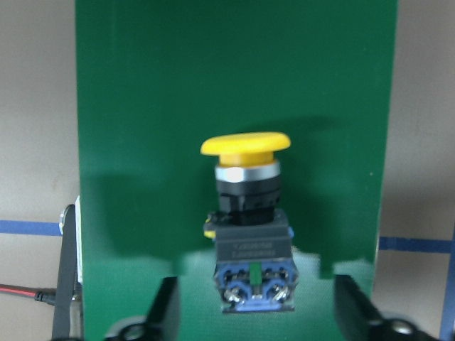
If I'm the end effector, what's the offset to the yellow mushroom-capped push button from my fingertips in cm? left: 0.4, up: 6.9, back: 1.9
